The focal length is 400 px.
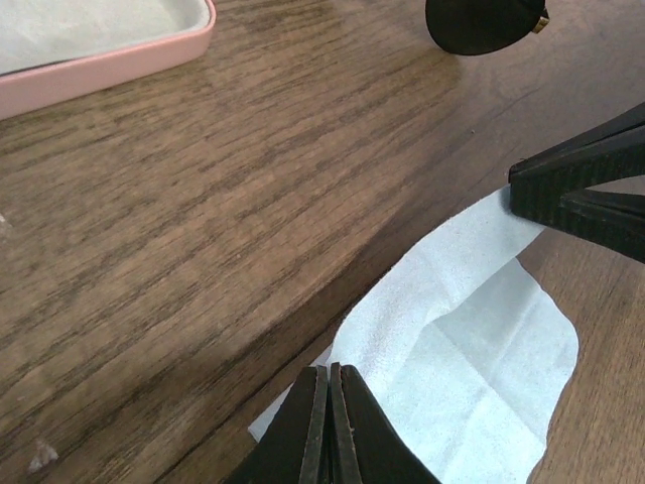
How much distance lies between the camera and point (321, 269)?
138 mm

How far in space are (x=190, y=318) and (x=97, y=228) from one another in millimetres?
37

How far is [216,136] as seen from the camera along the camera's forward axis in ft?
0.459

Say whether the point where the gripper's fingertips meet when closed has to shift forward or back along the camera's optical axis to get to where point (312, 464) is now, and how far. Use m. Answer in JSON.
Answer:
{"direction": "back", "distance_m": 0.039}

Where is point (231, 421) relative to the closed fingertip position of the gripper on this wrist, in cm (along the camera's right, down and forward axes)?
(-2.7, 1.4, 1.3)

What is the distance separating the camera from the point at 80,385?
97 mm

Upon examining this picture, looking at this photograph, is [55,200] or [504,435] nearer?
[55,200]

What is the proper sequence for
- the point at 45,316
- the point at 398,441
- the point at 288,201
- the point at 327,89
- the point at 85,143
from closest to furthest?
the point at 398,441 < the point at 45,316 < the point at 85,143 < the point at 288,201 < the point at 327,89

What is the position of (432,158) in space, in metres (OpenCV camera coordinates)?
(0.050, -0.041, 0.186)

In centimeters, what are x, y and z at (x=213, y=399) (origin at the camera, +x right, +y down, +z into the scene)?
(-3.1, 4.3, 10.9)

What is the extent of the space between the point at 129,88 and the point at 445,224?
0.121m

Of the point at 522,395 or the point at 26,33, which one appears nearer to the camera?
the point at 26,33

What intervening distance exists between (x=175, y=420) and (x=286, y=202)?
0.254 ft

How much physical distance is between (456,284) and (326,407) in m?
0.086

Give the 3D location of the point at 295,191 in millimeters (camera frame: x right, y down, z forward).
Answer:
(-11, -20, 146)

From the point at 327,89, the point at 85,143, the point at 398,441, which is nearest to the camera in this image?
the point at 398,441

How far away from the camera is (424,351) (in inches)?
5.54

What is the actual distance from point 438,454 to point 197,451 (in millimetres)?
78

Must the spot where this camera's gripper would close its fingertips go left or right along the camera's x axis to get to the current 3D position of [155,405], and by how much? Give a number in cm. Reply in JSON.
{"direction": "left", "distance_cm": 4.5}

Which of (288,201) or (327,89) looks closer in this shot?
(288,201)

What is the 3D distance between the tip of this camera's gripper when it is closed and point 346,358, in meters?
0.020

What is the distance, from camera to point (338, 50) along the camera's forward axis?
185 mm

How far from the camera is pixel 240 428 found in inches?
4.28

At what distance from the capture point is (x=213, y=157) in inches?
5.36

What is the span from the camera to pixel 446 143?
195 millimetres

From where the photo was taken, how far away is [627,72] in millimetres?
338
